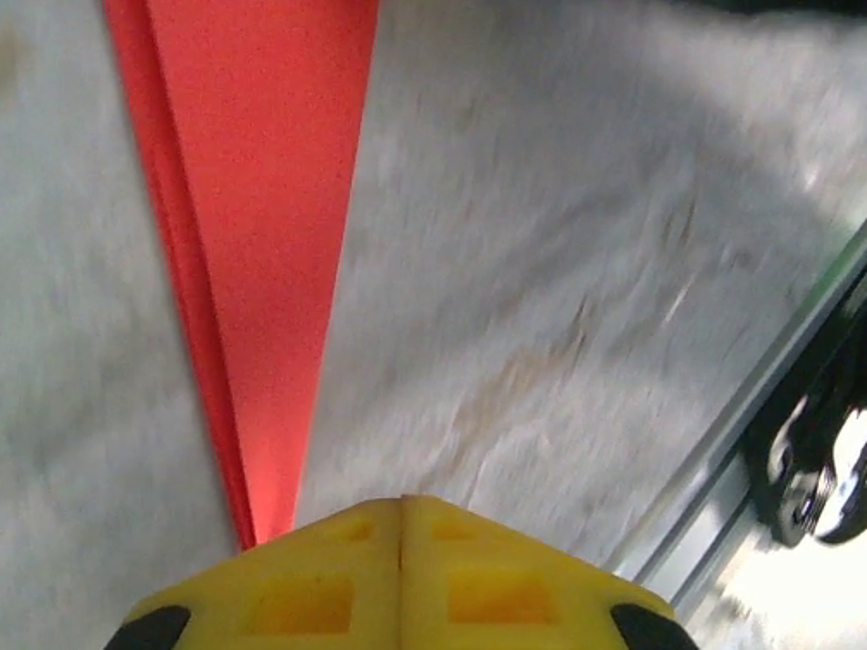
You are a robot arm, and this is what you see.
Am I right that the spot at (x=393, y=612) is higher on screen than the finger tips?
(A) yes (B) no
B
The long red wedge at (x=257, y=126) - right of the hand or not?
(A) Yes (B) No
B
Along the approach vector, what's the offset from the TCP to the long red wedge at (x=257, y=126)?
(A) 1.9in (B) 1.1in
A
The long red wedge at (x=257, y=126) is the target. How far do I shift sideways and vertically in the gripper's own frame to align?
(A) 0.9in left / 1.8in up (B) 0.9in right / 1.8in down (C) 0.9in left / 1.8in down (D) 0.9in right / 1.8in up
A
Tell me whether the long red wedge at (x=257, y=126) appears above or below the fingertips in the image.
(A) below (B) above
B
